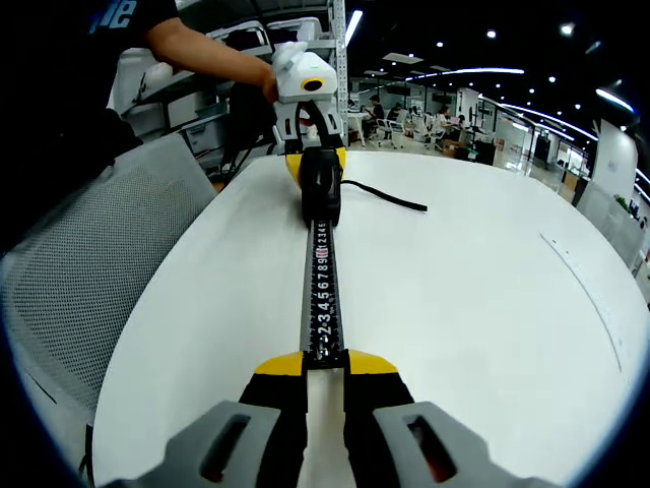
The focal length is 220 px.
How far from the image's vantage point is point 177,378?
0.352 ft

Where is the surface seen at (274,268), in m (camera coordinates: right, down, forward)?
(-0.052, 0.017, 0.201)

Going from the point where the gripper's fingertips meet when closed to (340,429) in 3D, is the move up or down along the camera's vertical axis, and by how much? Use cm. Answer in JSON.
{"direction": "down", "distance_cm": 4.0}

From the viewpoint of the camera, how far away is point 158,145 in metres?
0.246

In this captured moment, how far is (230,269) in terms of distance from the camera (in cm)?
20.0

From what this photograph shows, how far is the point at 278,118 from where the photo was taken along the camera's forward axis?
9.78 inches

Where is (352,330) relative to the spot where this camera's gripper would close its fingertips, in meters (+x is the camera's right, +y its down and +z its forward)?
(0.013, -0.004, 0.021)

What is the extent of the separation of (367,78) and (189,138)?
516.2 cm

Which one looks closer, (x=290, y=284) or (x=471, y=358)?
(x=471, y=358)

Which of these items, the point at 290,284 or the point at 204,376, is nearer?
the point at 204,376

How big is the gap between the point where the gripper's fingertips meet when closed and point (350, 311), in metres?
0.040

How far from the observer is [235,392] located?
0.108 m

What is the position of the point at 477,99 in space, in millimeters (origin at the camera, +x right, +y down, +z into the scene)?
(3879, -3965, 3494)

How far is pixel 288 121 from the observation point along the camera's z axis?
252mm

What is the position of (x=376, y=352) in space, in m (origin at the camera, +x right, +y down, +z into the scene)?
(0.032, 0.069, 0.132)

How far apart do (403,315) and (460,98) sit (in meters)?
6.564

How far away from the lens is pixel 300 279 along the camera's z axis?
0.190 metres

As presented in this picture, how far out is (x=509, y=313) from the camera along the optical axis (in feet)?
0.460

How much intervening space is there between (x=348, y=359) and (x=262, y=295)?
0.337ft

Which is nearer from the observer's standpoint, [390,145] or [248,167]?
[248,167]

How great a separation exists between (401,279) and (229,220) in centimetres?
24.0

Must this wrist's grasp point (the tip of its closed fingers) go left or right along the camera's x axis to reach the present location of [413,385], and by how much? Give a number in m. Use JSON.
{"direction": "right", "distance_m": 0.050}

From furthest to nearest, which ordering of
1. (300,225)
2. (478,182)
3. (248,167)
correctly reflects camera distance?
(248,167), (478,182), (300,225)

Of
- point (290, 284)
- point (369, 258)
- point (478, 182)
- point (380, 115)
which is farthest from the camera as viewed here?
point (380, 115)

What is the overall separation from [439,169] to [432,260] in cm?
38.1

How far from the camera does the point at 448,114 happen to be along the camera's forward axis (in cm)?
418.3

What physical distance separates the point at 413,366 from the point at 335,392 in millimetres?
54
